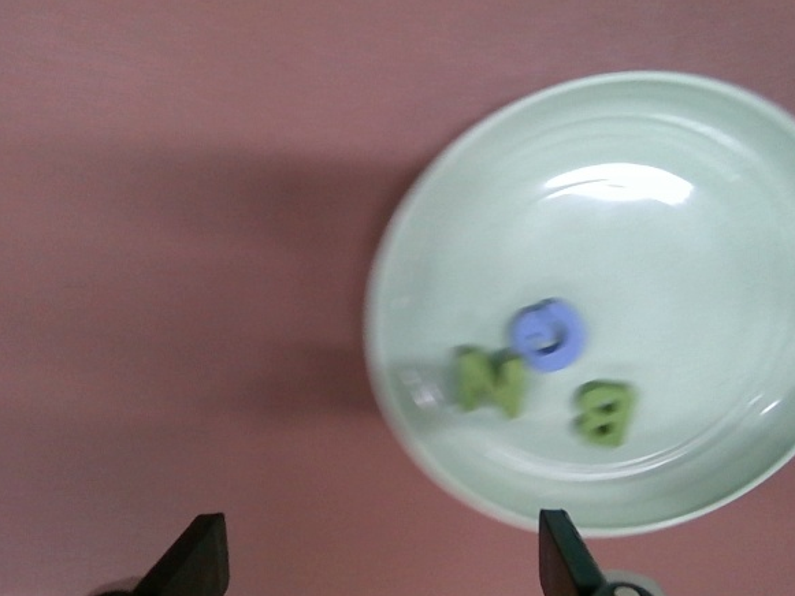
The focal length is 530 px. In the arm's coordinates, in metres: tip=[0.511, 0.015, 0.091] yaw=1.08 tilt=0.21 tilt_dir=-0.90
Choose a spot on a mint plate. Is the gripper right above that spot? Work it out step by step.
Mint plate: at (743, 202)
Where the gripper would land: (405, 411)
Offset right in the picture ≈ 0.137 m
Offset up in the picture ≈ 0.089 m
Picture right, in the arm's axes = (cos(yaw), sin(yaw)) = (cos(1.08), sin(1.08)) = (0.471, 0.882)
Picture up, in the arm's axes = (-sin(yaw), cos(yaw)) = (-0.882, 0.471)
Move = offset right × picture right + offset up × picture up = 0.137 × (0.471, 0.882) + 0.089 × (-0.882, 0.471) = (-0.014, 0.163) m
Goal = tip + move = (0.511, 0.015) + (-0.014, 0.163) = (0.497, 0.178) m
Distance to move = √((-0.014)² + 0.163²) = 0.164 m
Lined up (within 0.02 m)? 0.164 ≥ 0.02, so no
